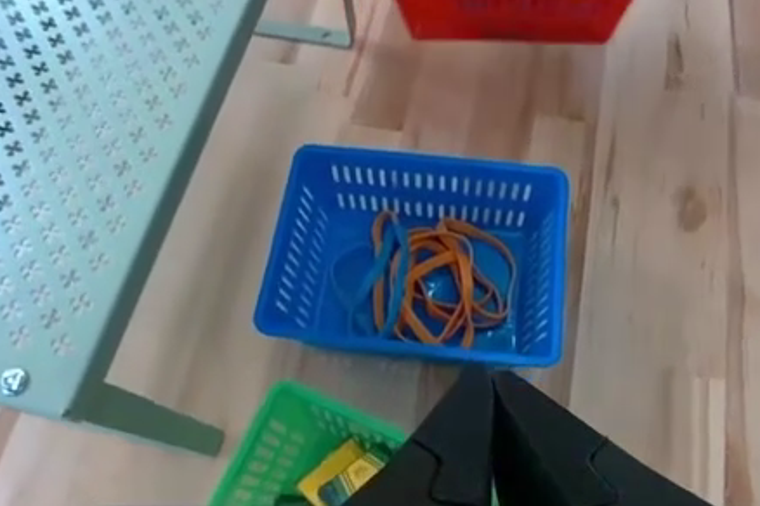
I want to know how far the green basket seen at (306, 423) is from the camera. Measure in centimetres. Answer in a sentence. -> Its depth is about 29.4 cm.
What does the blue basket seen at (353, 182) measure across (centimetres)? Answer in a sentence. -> It measures about 15.3 cm.
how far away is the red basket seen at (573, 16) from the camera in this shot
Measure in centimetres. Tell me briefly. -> Close to 39.3 cm.
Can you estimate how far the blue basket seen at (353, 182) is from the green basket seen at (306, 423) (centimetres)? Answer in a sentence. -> It comes to 14.1 cm.
